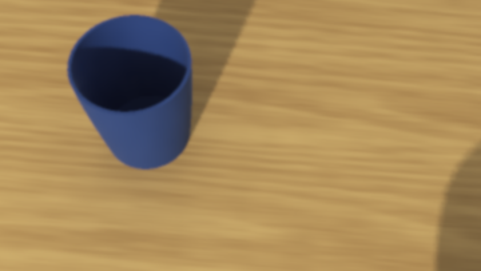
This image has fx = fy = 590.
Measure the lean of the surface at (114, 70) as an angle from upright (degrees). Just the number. 4
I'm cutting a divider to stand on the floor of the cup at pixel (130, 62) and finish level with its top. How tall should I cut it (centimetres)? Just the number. 6
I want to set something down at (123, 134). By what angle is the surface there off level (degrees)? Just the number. 86
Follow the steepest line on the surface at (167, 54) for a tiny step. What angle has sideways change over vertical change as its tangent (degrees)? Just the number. 4
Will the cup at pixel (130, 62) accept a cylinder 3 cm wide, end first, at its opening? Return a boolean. True
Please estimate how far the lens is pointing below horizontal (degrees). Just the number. 62
